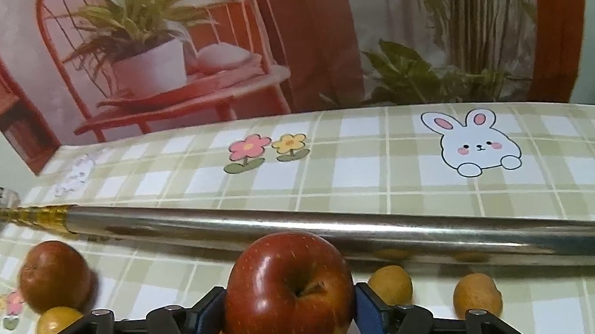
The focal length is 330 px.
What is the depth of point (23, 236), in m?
0.334
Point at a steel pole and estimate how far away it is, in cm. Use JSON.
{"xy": [349, 230], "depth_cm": 18.7}
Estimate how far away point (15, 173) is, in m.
0.702
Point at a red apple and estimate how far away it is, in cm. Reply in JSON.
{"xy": [288, 299], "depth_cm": 11.3}
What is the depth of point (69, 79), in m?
0.496
